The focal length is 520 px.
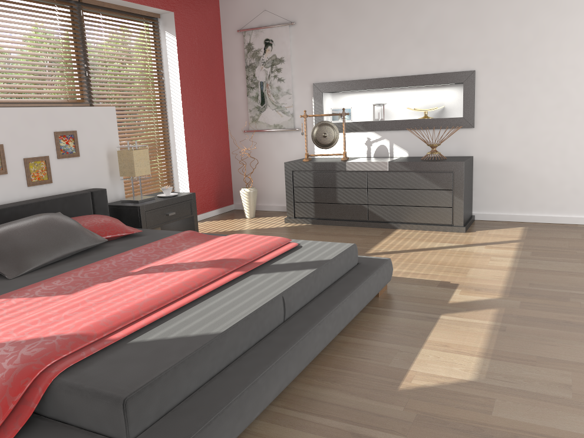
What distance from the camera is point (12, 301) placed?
2191 millimetres

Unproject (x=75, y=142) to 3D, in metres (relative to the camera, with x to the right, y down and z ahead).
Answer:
(-1.66, -0.59, 4.00)

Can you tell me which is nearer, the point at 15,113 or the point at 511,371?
the point at 511,371

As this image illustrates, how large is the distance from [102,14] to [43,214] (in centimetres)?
229

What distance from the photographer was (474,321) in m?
2.60

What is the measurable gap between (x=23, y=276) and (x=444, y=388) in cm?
210

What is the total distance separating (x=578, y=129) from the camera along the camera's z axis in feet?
14.5

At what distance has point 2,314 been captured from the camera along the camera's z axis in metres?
2.06

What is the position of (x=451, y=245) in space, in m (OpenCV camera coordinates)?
(1.23, 0.21, 4.06)

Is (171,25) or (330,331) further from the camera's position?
(171,25)

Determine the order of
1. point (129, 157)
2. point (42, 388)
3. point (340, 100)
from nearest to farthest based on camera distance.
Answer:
point (42, 388), point (129, 157), point (340, 100)

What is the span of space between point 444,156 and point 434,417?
3.54 m

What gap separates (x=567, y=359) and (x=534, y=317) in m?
0.47

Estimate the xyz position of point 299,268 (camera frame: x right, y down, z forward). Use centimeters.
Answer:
(4, 24, 257)

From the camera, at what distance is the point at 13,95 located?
3845 millimetres

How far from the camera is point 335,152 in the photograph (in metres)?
5.47

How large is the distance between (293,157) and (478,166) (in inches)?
75.9

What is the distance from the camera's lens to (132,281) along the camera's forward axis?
2326 millimetres

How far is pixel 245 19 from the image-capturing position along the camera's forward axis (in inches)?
222

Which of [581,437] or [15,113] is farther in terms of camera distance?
[15,113]

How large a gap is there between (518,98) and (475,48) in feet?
1.91

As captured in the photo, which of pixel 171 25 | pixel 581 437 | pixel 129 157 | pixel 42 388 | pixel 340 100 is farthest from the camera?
pixel 340 100

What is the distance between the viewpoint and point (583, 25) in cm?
427
